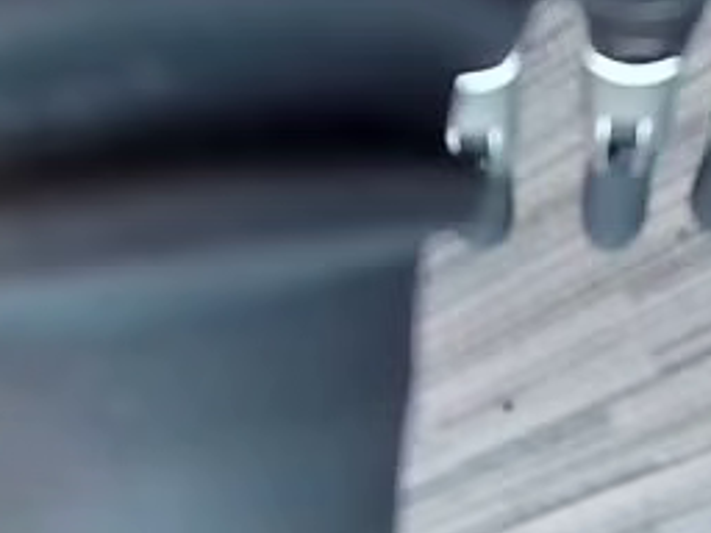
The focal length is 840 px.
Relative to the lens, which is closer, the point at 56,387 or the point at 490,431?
the point at 56,387

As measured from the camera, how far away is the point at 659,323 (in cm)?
54.6

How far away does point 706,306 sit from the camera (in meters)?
0.530

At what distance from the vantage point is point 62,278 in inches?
1.96

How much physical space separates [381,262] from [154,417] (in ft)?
0.059

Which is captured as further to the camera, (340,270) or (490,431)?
(490,431)

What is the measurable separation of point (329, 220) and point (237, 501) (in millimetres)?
22

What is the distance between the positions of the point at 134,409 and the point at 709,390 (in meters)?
0.525

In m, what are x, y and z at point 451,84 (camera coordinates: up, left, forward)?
(0.012, -0.006, 0.057)

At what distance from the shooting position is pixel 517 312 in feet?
2.014

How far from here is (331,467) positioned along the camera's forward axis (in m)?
0.061

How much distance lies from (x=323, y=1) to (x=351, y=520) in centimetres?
3.6

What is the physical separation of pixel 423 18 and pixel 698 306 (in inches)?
20.84

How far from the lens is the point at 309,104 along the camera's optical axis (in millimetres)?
52

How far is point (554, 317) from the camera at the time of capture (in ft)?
1.952

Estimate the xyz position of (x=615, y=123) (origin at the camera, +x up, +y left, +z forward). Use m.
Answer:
(0.024, -0.045, 0.146)

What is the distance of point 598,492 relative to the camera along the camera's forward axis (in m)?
0.545

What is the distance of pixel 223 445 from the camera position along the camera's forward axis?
0.057 m

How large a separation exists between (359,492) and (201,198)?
2.6 centimetres

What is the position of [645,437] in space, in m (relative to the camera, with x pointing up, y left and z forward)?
(-0.112, -0.194, 0.534)

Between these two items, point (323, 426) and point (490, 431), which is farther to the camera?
point (490, 431)
